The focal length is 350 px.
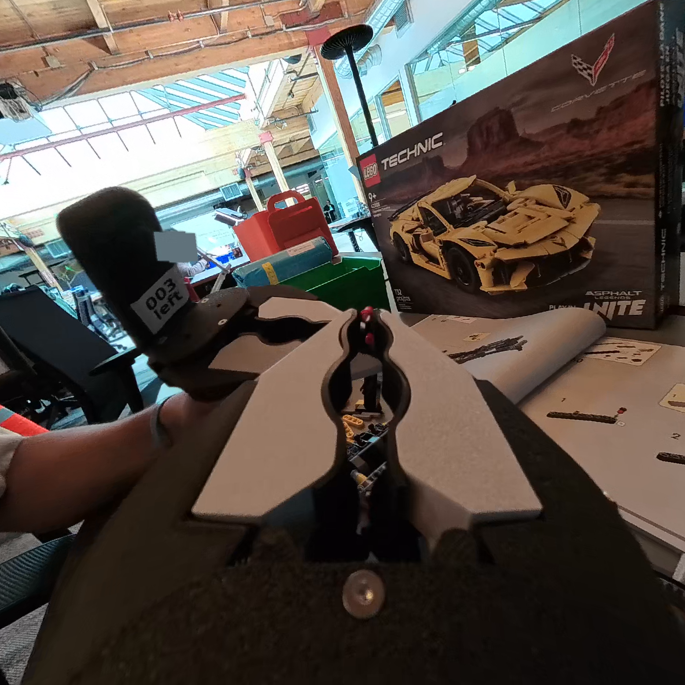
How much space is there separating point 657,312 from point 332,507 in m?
0.394

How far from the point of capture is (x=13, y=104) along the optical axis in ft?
12.110

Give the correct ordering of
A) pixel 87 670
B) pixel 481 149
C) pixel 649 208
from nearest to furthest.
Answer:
1. pixel 87 670
2. pixel 649 208
3. pixel 481 149

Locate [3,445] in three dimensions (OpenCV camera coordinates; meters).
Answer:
(-0.331, 0.102, 0.378)

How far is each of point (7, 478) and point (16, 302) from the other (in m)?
1.254

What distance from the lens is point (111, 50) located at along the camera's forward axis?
4169 mm

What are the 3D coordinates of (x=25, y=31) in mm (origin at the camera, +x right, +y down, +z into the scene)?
(-3093, -3063, 3867)

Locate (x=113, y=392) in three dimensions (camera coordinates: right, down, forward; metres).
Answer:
(-0.819, 0.186, 1.361)

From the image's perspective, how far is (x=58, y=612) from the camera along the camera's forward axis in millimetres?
244

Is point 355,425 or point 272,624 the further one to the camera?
point 355,425

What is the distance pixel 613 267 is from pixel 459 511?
376 mm

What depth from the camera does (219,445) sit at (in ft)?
0.258

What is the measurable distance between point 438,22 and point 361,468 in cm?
608.8

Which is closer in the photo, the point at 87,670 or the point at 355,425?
the point at 87,670

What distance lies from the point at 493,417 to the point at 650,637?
43 millimetres

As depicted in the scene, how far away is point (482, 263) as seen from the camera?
44.7 centimetres

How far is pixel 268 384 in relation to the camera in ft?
0.314

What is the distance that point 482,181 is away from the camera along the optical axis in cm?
40.1

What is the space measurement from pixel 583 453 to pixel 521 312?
244mm

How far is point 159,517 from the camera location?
0.215 feet

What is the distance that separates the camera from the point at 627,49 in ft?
0.852

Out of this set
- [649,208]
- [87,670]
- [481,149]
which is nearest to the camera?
[87,670]
